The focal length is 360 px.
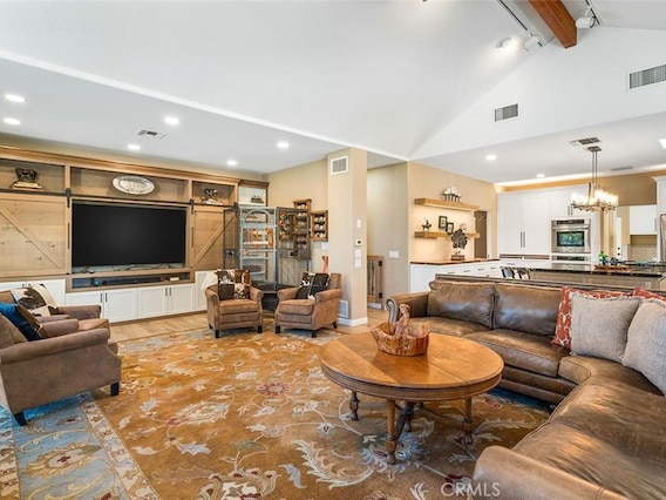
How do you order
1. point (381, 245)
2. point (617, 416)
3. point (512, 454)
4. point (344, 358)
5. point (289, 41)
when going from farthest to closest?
point (381, 245) > point (289, 41) > point (344, 358) > point (617, 416) > point (512, 454)

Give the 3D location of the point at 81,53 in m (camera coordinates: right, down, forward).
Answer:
(-2.22, -1.74, 3.29)

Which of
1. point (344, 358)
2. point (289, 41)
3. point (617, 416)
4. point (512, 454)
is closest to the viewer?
point (512, 454)

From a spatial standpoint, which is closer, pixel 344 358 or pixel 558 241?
pixel 344 358

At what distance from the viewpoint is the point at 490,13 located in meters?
3.77

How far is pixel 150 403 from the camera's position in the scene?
3.02 metres

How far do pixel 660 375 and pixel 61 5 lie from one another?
4786mm

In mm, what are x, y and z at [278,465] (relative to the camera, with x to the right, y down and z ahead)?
(-316, 1266, 2135)

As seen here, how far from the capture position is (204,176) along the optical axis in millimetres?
6850

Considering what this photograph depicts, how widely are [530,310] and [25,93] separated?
5462mm

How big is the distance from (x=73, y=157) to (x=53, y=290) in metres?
1.99

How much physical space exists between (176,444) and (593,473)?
2311 mm

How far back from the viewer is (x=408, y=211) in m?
6.59

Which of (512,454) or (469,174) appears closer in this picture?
(512,454)

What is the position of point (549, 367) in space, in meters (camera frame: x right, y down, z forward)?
(1.60, 0.87, 2.59)

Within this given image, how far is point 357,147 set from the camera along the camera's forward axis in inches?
224

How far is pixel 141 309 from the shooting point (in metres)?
6.06

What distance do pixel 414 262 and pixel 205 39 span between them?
4.67 meters

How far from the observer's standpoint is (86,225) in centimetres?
578

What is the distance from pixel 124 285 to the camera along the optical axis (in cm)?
591

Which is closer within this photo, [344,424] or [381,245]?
[344,424]

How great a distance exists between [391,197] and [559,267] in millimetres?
3120

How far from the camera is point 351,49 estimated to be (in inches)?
151
